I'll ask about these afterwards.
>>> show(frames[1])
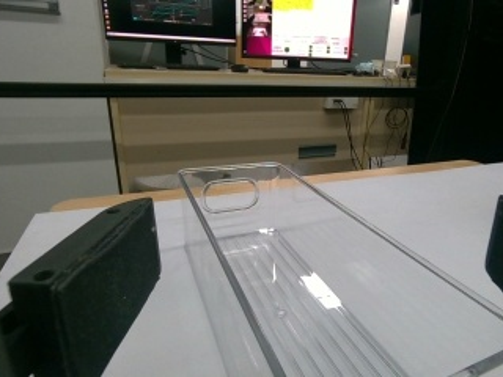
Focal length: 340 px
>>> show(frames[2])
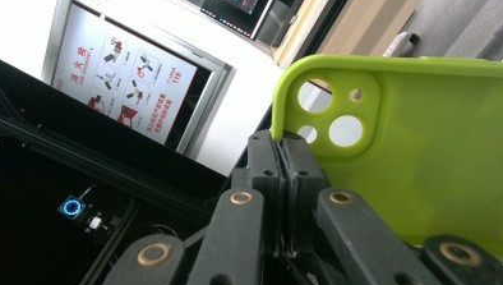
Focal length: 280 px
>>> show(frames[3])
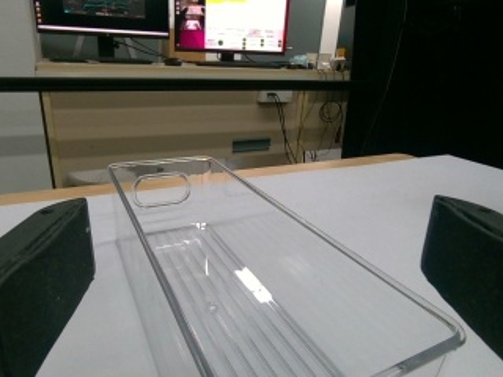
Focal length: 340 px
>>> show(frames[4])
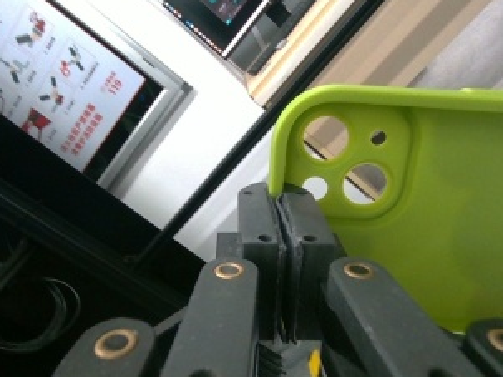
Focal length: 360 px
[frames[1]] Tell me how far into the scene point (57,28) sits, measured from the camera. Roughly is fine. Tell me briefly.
Approximately 1.19m.
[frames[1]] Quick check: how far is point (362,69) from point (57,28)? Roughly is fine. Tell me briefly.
Roughly 1.40m in a straight line.
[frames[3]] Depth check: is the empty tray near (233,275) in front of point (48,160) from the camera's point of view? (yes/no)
Yes
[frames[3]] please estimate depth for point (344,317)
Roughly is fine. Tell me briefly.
Around 0.19m.
